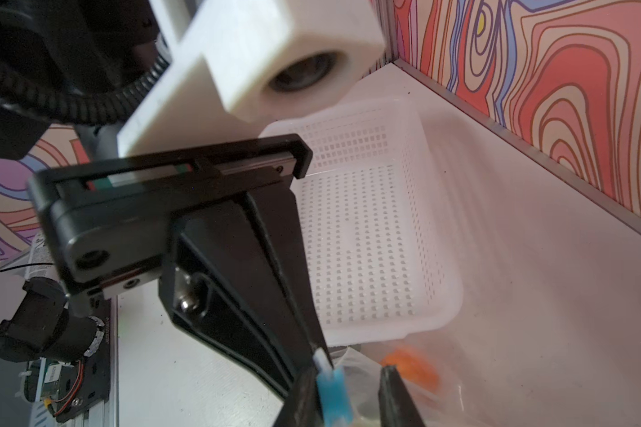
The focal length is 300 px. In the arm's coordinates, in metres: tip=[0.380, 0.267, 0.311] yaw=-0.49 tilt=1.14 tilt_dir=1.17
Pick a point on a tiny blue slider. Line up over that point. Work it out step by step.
Tiny blue slider: at (334, 397)
Going straight down, the gripper lands at: (345, 385)
Error right in the image ≈ -0.004 m
Error up in the image ≈ -0.003 m
Image right, in the arm's axes = (cos(yaw), sin(yaw)) = (cos(-0.49), sin(-0.49)) = (0.882, -0.471)
Image up, in the arm's axes = (-sin(yaw), cos(yaw)) = (0.471, 0.882)
Move = error right · image right + error up · image up = -0.004 · (0.882, -0.471) + (-0.003) · (0.471, 0.882) = (-0.005, -0.001) m
New position = tip + move = (0.380, 0.267) + (-0.005, -0.001) = (0.375, 0.266) m
Distance to move = √((-0.005)² + (-0.001)²) = 0.005 m
Lined up before the move (within 0.02 m)? 0.005 < 0.02, so yes
